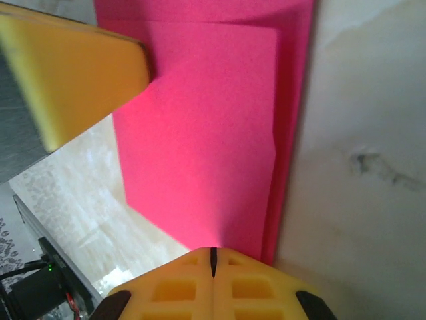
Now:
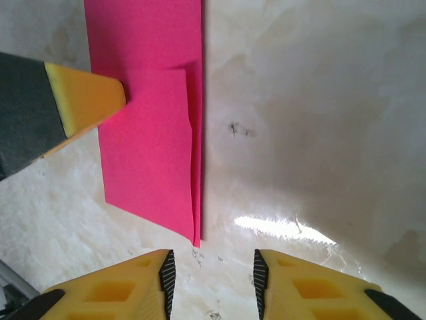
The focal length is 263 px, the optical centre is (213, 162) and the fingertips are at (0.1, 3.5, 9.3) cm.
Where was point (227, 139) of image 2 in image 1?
[342, 176]
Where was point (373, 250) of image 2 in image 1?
out of view
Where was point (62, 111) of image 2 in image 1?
[34, 109]
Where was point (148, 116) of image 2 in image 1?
[192, 101]
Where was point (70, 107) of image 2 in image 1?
[51, 102]
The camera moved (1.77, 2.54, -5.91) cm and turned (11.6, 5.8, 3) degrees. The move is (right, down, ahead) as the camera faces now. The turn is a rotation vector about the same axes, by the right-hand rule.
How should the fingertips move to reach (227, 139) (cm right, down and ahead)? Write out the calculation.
In image 1: (342, 176)
Lens distortion: small
Corrected for the turn = (342, 176) rotated by (-11.6, -5.8, -3) degrees = (315, 223)
Shift in x = 315 − 227 = 88 px
Pixels from centre = 315 − 213 = 102 px
Depth = (focal length × move right − pixels from centre × move ahead) ÷ shift = (263 × 1.77 − 102 × (-5.91)) ÷ 88 = (465.51 − (-602.82)) ÷ 88 = 1068.33 ÷ 88 = 12.1 cm
Right of the camera = (x − centre x) × depth ÷ focal length = (227 − 213) × 12.1 ÷ 263 = 0.6 cm
Down from the camera = (y − centre y) × depth ÷ focal length = (139 − 162) × 12.1 ÷ 263 = -1.1 cm
Offset = (right, down, depth) − fingertips = (0.6, -1.1, 12.1) − (0.1, 3.5, 9.3) = (0.5, -4.6, 2.8) cm
Between the fingers? no
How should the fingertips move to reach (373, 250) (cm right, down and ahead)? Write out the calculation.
In image 1: out of view, so can't triangulate
Depth ≈ 9.4 cm
Right of the camera = (x − centre x) × depth ÷ focal length = (373 − 213) × 9.4 ÷ 263 = 5.7 cm
Down from the camera = (y − centre y) × depth ÷ focal length = (250 − 162) × 9.4 ÷ 263 = 3.1 cm
Offset = (right, down, depth) − fingertips = (5.7, 3.1, 9.4) − (0.1, 3.5, 9.3) = (5.6, -0.4, 0.1) cm
Between the fingers? no
